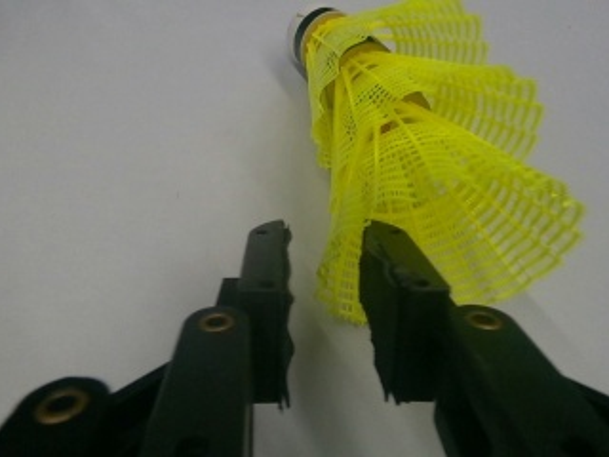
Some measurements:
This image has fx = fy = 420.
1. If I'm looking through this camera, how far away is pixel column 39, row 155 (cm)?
14.3 cm
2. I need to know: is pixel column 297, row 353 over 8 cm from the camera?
yes
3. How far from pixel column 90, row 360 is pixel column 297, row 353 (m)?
0.058 m
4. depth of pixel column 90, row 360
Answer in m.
0.111 m
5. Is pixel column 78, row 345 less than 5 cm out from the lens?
no
